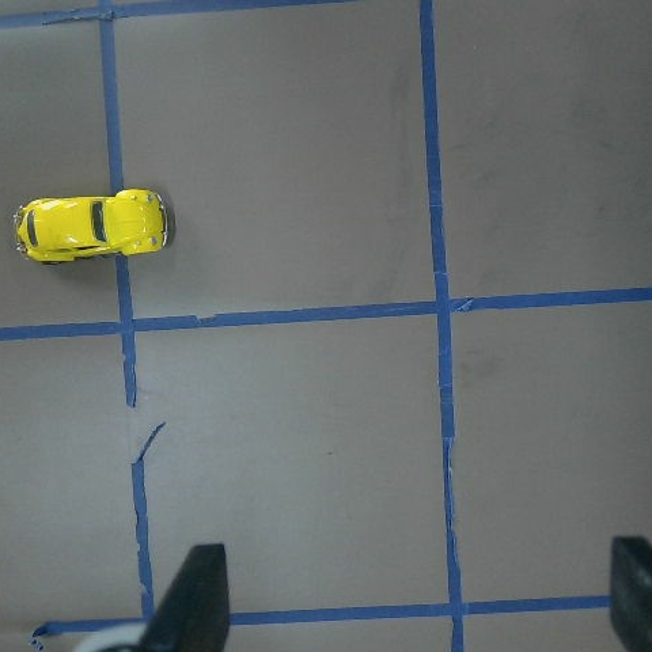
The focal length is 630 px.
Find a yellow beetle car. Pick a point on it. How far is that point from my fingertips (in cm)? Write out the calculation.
Where the fingertips would meet: pixel (415, 558), depth ≈ 16.0 cm
Yellow beetle car: pixel (68, 230), depth ≈ 45.0 cm
Ahead = object depth - fingertip depth = 45.0 - 16.0 = 29.0 cm
Right of the fingertips ≈ -23.0 cm
Down from the fingertips ≈ -12.6 cm
Total distance = sqrt(ahead^2 + right^2 + down^2) = sqrt(29.0^2 + (-23.0)^2 + (-12.6)^2) = 39.1 cm
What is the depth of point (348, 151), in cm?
48.1
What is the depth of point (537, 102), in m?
0.48
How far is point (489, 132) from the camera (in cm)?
47.8
